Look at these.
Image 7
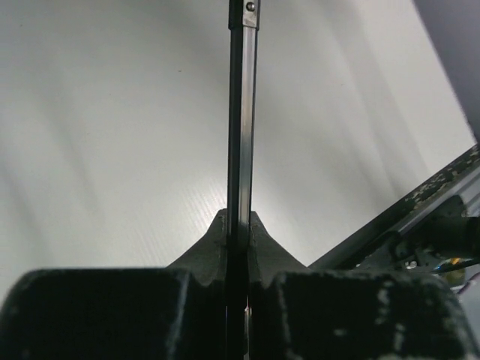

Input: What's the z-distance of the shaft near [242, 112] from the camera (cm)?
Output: approximately 8.6 centimetres
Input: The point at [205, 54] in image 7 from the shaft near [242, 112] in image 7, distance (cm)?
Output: approximately 32.2 centimetres
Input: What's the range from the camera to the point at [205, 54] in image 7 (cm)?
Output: approximately 37.2 centimetres
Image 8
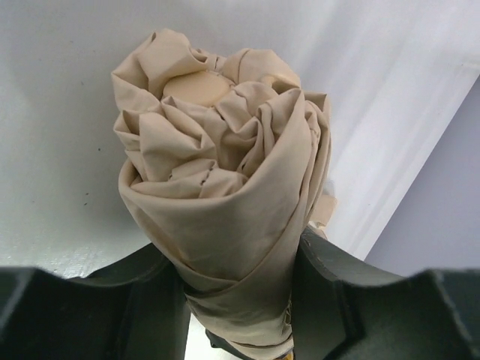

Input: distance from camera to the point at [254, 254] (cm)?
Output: approximately 9.3 centimetres
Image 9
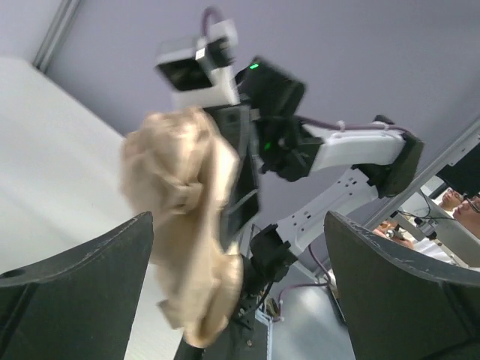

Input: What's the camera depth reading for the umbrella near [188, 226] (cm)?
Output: approximately 16.8 centimetres
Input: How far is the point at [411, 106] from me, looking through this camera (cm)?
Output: approximately 78.7 centimetres
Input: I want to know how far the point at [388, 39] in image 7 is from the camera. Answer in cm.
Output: approximately 52.9 centimetres
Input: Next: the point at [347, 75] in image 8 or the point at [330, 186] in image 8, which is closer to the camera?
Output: the point at [347, 75] in image 8
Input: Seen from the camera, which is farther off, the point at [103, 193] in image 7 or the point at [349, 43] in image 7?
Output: the point at [349, 43] in image 7
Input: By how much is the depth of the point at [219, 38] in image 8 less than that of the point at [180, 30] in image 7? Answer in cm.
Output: 25.5 centimetres
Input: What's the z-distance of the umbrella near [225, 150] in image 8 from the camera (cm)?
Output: approximately 8.7 centimetres
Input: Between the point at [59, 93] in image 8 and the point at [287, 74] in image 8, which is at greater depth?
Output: the point at [287, 74] in image 8
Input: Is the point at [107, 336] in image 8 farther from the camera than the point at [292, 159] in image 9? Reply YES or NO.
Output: NO
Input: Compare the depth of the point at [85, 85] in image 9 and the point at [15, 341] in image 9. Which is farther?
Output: the point at [85, 85] in image 9
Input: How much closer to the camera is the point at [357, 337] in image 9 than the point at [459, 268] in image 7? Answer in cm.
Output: 34.6 centimetres
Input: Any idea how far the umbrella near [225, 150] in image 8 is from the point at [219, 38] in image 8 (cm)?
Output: approximately 4.9 centimetres
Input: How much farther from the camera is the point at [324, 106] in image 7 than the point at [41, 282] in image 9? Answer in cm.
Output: 37.4 centimetres
